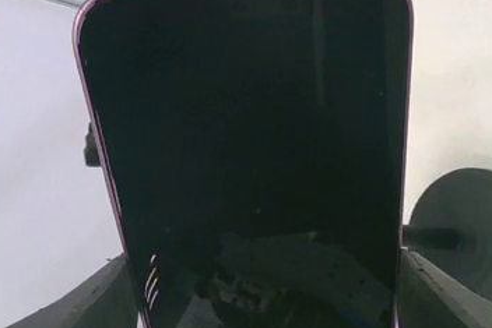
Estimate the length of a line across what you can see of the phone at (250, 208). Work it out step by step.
Physical size ≈ 6.8 cm
Endpoints: (117, 221), (401, 194)
Apparent size = √((401 − 117)² + (221 − 194)²) = 285 px
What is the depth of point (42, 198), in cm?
84.2
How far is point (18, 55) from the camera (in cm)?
83.6
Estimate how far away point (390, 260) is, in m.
0.140
